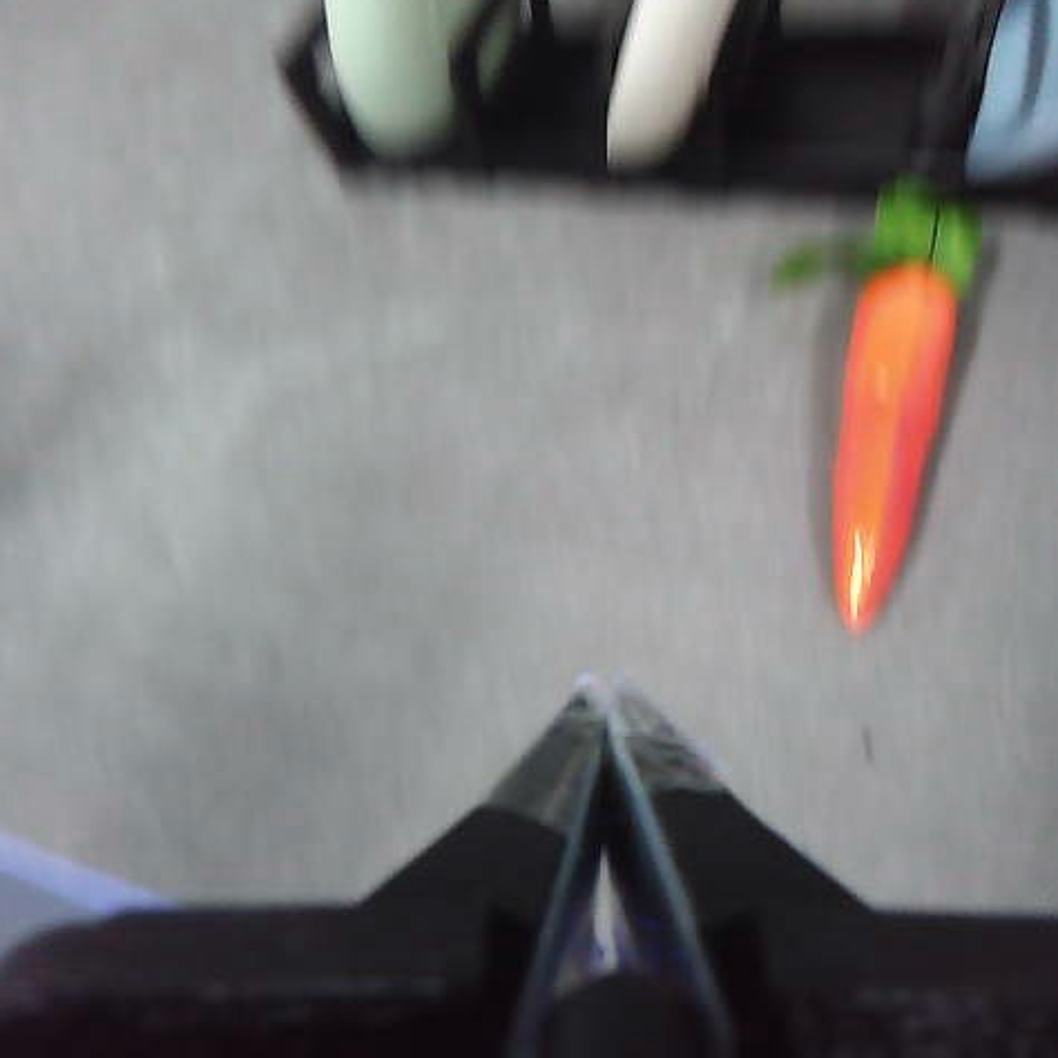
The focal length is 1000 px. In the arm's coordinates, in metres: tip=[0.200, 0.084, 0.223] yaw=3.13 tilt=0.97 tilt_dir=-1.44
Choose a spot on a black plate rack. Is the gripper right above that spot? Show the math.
Black plate rack: at (545, 150)
Going straight down, the gripper lands at: (743, 983)
Gap right in the picture ≈ -0.067 m
Gap up in the picture ≈ 0.370 m
Picture right, in the arm's axes = (cos(yaw), sin(yaw)) = (cos(3.13), sin(3.13)) = (-1.000, 0.012)
Picture up, in the arm's axes = (-sin(yaw), cos(yaw)) = (-0.012, -1.000)
Move = gap right · picture right + gap up · picture up = -0.067 · (-1.000, 0.012) + 0.370 · (-0.012, -1.000) = (0.063, -0.371) m
Target = tip + move = (0.200, 0.084) + (0.063, -0.371) = (0.263, -0.287) m
Distance to move = √(0.063² + (-0.371)²) = 0.376 m
Lined up (within 0.02 m)? 0.376 ≥ 0.02, so no
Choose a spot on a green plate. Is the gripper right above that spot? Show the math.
Green plate: at (405, 54)
Going straight down, the gripper lands at: (743, 983)
Gap right in the picture ≈ -0.110 m
Gap up in the picture ≈ 0.349 m
Picture right, in the arm's axes = (cos(yaw), sin(yaw)) = (cos(3.13), sin(3.13)) = (-1.000, 0.012)
Picture up, in the arm's axes = (-sin(yaw), cos(yaw)) = (-0.012, -1.000)
Move = gap right · picture right + gap up · picture up = -0.110 · (-1.000, 0.012) + 0.349 · (-0.012, -1.000) = (0.106, -0.350) m
Target = tip + move = (0.200, 0.084) + (0.106, -0.350) = (0.306, -0.266) m
Distance to move = √(0.106² + (-0.350)²) = 0.366 m
Lined up (within 0.02 m)? 0.366 ≥ 0.02, so no
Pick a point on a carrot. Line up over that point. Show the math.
Carrot: at (893, 425)
Going straight down, the gripper lands at: (743, 983)
Gap right in the picture ≈ 0.070 m
Gap up in the picture ≈ 0.175 m
Picture right, in the arm's axes = (cos(yaw), sin(yaw)) = (cos(3.13), sin(3.13)) = (-1.000, 0.012)
Picture up, in the arm's axes = (-sin(yaw), cos(yaw)) = (-0.012, -1.000)
Move = gap right · picture right + gap up · picture up = 0.070 · (-1.000, 0.012) + 0.175 · (-0.012, -1.000) = (-0.072, -0.174) m
Target = tip + move = (0.200, 0.084) + (-0.072, -0.174) = (0.128, -0.090) m
Distance to move = √((-0.072)² + (-0.174)²) = 0.188 m
Lined up before the move (within 0.02 m)? 0.188 ≥ 0.02, so no
